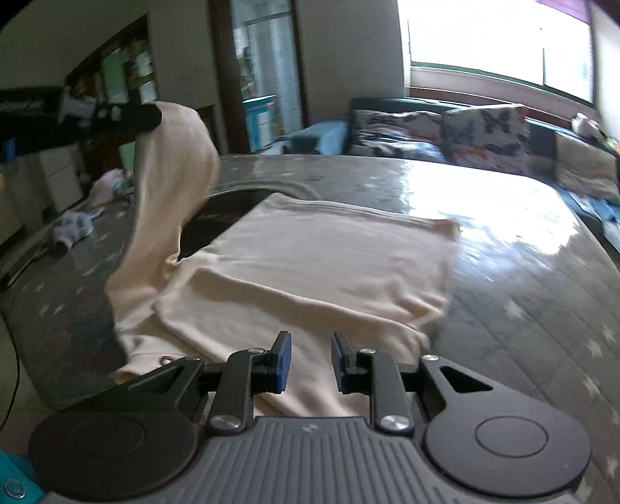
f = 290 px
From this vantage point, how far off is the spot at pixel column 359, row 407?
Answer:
I'd say 16.7 cm.
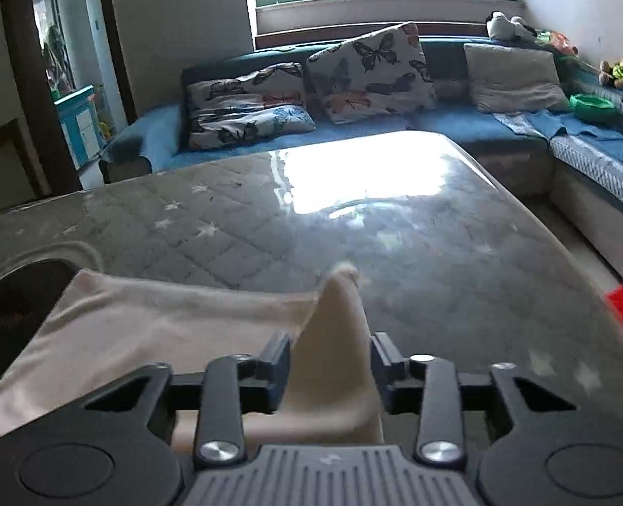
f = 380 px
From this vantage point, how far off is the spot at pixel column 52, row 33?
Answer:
I'd say 266.5 cm.
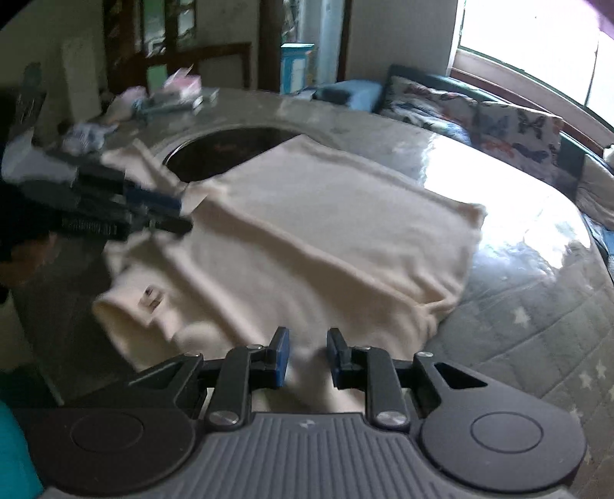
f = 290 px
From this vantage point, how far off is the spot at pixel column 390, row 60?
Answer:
I'd say 164.1 cm.
